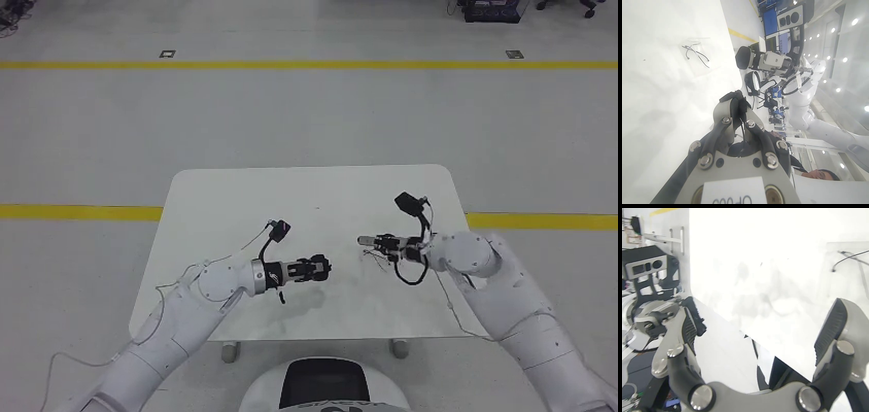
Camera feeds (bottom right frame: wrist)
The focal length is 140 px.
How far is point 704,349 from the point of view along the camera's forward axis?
2.55m

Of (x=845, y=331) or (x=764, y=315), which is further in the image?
(x=764, y=315)

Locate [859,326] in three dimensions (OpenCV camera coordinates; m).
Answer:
(0.064, 0.009, 0.074)

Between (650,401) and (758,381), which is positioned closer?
(650,401)

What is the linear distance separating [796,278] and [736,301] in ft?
0.71

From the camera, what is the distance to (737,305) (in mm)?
441

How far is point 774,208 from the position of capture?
0.28 m

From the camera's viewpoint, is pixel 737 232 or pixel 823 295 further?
pixel 737 232

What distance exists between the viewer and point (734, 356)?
180.4cm

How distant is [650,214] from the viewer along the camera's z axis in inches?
144.18

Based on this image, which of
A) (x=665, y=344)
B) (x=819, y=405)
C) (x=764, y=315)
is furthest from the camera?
(x=764, y=315)

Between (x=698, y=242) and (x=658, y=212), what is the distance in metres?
3.77

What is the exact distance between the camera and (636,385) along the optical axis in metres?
3.58

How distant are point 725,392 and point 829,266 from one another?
23.8 centimetres

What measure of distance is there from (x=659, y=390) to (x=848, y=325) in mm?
105

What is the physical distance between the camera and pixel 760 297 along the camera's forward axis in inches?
14.11

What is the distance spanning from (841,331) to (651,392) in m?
0.10

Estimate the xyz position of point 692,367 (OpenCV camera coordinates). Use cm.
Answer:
(-2.8, 3.0, 8.2)

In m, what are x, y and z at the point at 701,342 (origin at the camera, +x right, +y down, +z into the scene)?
(-0.767, 0.557, 2.632)

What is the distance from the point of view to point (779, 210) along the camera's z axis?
26.8cm

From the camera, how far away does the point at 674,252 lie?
290.1 cm

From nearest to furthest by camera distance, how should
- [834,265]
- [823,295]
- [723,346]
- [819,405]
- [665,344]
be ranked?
[819,405] < [665,344] < [834,265] < [823,295] < [723,346]

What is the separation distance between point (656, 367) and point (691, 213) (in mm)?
687
